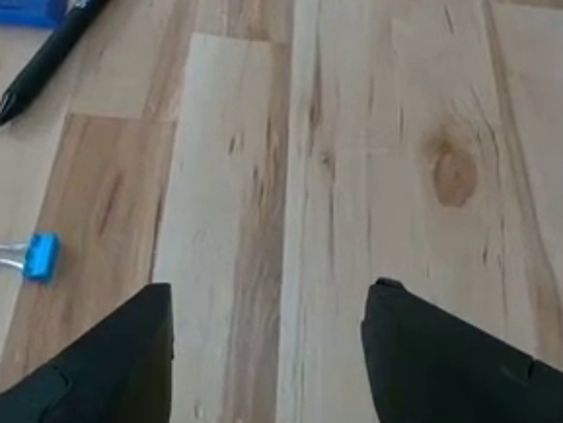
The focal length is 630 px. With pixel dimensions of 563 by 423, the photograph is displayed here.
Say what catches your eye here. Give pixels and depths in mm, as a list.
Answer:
- pen (80, 14): 254 mm

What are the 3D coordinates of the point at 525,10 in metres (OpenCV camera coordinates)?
(0.111, -0.092, 0.299)

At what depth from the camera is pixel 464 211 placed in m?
0.240

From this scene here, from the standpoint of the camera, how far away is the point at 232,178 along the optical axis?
0.233 metres

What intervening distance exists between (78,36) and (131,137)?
55 mm

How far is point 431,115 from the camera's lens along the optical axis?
26.1 cm

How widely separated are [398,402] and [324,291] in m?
0.123

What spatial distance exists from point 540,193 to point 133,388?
0.699 ft

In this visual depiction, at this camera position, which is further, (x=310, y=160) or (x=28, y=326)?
(x=310, y=160)

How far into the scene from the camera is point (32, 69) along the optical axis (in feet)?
0.775

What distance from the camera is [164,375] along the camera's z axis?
92 millimetres

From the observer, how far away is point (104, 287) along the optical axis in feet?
0.674

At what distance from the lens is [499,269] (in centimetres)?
23.1

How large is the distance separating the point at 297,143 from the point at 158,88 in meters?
0.059

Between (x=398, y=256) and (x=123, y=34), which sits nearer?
(x=398, y=256)

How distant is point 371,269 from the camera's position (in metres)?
0.223

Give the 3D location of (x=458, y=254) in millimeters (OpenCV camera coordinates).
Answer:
(62, 15, 231)
